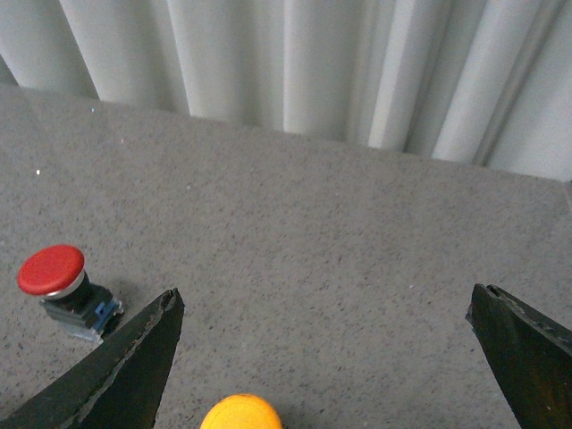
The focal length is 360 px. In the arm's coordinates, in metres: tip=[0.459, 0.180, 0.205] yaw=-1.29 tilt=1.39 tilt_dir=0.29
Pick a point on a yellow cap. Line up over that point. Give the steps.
Yellow cap: pixel (240, 412)
Where the gripper would land: below the image
Gap right in the image ≈ -0.032 m
Gap up in the image ≈ 0.005 m
Image right, in the arm's axes = (cos(yaw), sin(yaw)) = (cos(-1.29), sin(-1.29)) = (0.277, -0.961)
Image up, in the arm's axes = (-sin(yaw), cos(yaw)) = (0.961, 0.277)
Move = gap right * image right + gap up * image up = -0.032 * (0.277, -0.961) + 0.005 * (0.961, 0.277) = (-0.004, 0.032) m
Goal = tip + move = (0.459, 0.180) + (-0.004, 0.032) = (0.455, 0.212) m
Length of the move = sqrt((-0.004)^2 + 0.032^2) = 0.032 m
Lined up before the move (within 0.02 m)? 0.032 >= 0.02, so no
